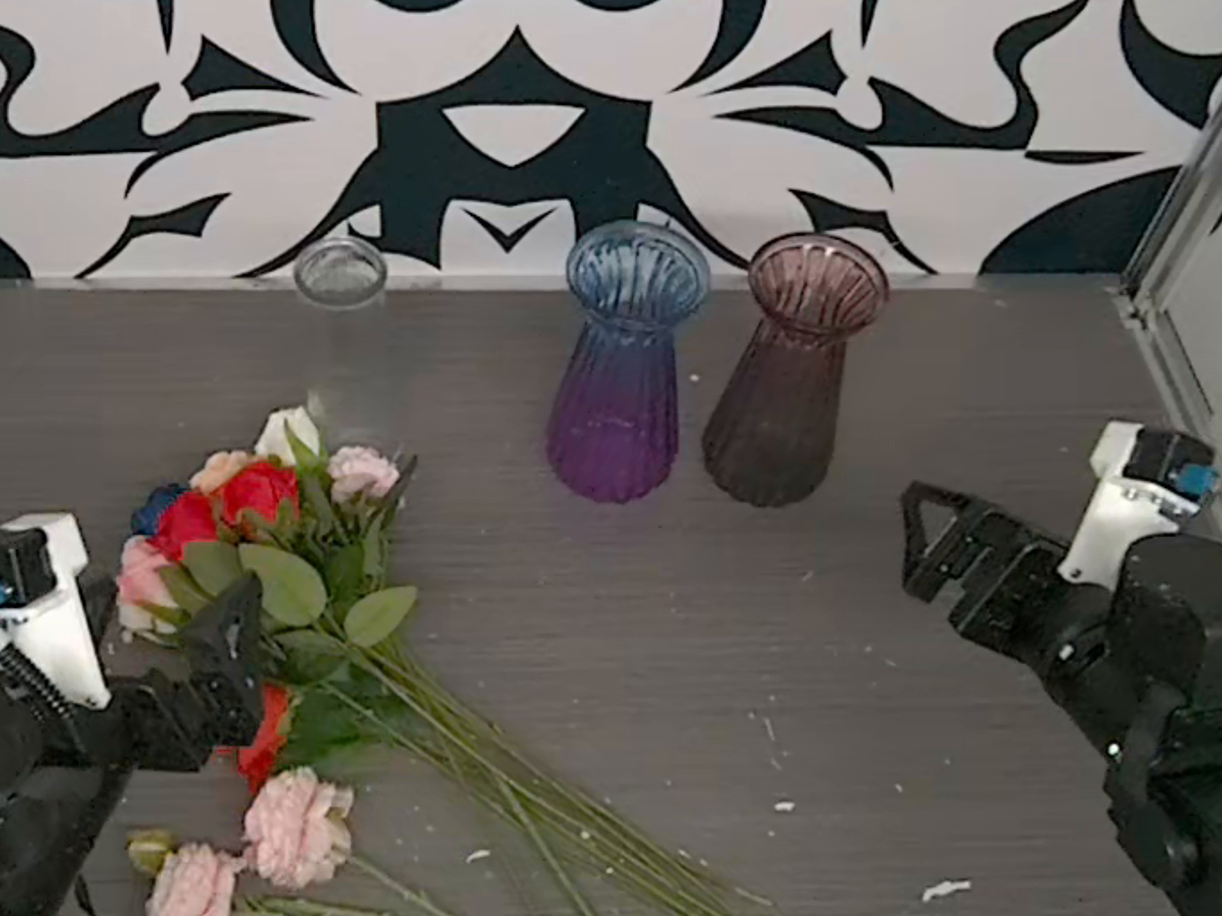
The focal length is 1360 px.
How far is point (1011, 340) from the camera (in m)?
1.244
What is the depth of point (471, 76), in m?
1.127
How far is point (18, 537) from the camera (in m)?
0.622
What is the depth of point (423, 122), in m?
1.165
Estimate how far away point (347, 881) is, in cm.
87.1
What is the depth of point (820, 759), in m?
0.956
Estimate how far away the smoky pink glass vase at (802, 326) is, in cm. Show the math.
Edges: (767, 417), (837, 235)
Real size ~ 14.2 cm
Apparent size = sqrt((837 - 767)**2 + (417 - 235)**2) = 195 px
Depth = focal length * real size / apparent size = 1360 * 14.2 / 195 = 99.0 cm
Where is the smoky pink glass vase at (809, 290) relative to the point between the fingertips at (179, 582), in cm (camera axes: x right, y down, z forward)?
41.1, -18.4, 26.2
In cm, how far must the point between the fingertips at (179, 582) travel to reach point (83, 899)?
16.6
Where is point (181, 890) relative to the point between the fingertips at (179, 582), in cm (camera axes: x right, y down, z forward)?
-1.7, 19.9, 9.1
